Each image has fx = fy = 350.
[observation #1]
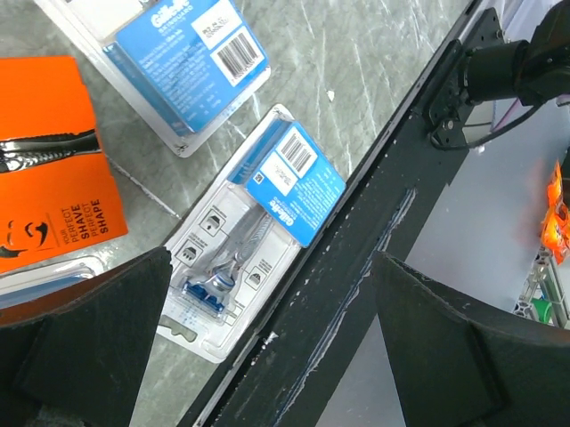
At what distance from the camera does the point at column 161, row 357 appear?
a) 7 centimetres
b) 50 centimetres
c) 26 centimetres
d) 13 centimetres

c

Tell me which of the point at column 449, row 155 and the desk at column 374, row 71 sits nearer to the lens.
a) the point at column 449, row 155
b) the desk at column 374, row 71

b

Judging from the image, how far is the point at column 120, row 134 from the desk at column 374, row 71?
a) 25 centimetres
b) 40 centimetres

a

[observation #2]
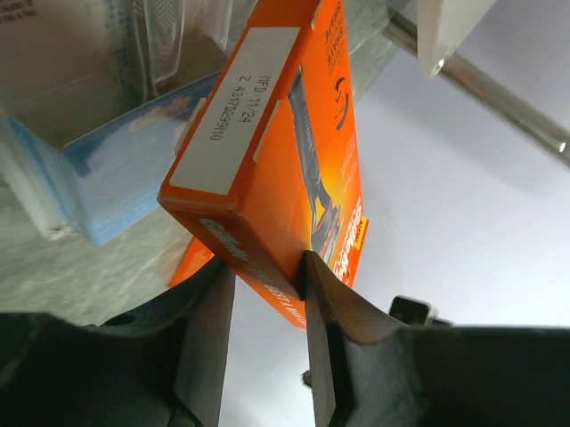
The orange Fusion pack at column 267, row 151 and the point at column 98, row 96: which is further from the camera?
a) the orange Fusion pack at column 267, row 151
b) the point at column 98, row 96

b

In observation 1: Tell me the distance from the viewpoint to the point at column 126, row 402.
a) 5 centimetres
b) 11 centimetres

b

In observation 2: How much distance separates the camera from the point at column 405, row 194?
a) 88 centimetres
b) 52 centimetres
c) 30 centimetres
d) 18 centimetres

b

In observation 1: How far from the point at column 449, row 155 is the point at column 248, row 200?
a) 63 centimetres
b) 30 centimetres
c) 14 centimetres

b

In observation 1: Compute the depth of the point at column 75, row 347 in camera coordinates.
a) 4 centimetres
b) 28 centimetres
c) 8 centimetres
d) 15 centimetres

c

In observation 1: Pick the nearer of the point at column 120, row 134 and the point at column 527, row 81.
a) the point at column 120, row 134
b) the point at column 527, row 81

a

